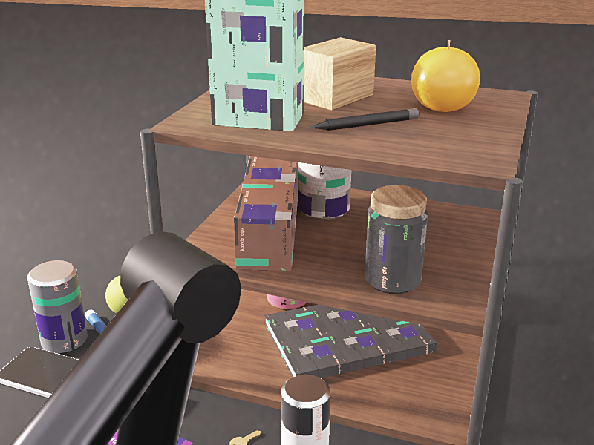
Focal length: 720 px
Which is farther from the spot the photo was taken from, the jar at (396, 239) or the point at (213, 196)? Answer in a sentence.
Of the jar at (396, 239) and the point at (213, 196), the one with the larger depth is the point at (213, 196).

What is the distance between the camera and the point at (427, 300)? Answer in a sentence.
The estimated depth of the point at (427, 300) from the camera is 32.4 in.

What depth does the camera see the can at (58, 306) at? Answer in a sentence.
The can at (58, 306) appears at a camera distance of 39.2 in.

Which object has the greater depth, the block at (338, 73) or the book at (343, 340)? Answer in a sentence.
Between the block at (338, 73) and the book at (343, 340), the greater distance from the camera belongs to the book.

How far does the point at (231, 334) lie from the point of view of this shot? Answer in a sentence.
Relative to the camera, the point at (231, 334) sits at a depth of 41.6 in.

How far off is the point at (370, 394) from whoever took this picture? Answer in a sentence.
In camera coordinates, the point at (370, 394) has a depth of 37.1 in.

